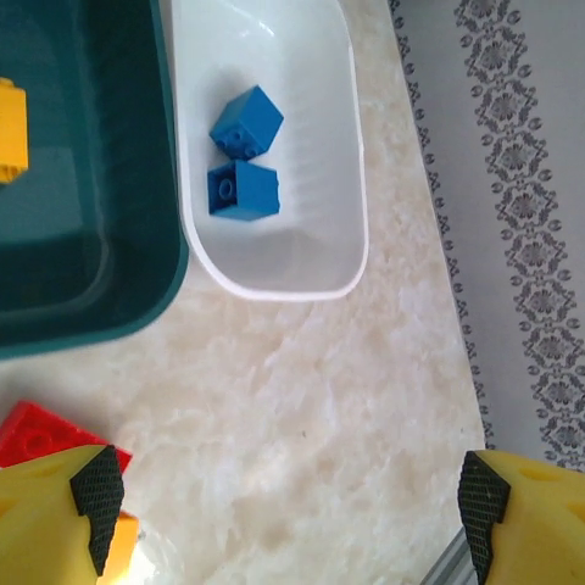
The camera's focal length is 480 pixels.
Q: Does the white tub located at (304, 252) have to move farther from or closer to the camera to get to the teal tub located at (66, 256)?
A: closer
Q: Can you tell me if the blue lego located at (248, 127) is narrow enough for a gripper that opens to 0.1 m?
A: yes
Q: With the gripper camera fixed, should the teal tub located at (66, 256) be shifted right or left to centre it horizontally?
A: right
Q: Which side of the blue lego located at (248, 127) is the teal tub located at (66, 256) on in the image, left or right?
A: left
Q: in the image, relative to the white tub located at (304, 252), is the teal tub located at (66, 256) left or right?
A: left
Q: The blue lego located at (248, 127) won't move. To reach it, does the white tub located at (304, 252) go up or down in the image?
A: up
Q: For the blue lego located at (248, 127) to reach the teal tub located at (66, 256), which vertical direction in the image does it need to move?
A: down
